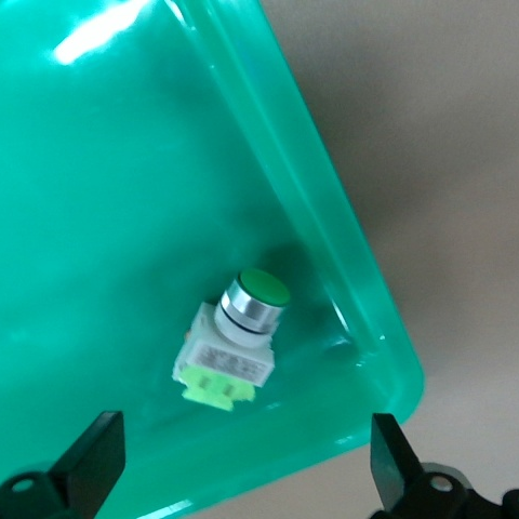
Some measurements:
If x were measured leftward from the right edge, which of the green tray located at 56,216 and the image centre would have the higher x, the centre or the object?

the object

Suppose a camera move to centre the green tray located at 56,216 is too large. Which side of centre will the green tray located at 56,216 end up on, left or right?

right

